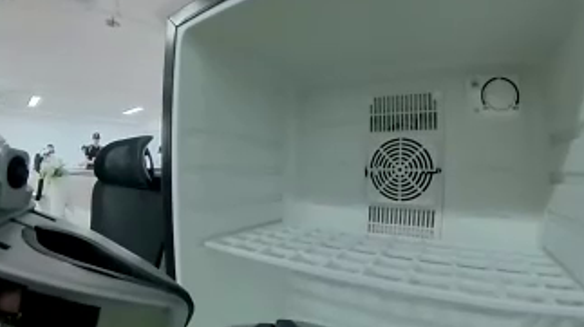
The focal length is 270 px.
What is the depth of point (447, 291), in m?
0.170
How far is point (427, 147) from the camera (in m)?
0.311
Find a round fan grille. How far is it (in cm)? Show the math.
Position in the image: (400, 170)
Edge pixels: (379, 191), (424, 146)
Apparent span = √((424 − 379)² + (191 − 146)²) = 64 px
Actual span ≈ 8.1 cm
Distance from the camera = focal length × actual span ÷ apparent span = 270 × 8.1 ÷ 64 = 34.2 cm
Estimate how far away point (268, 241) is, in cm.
31.0
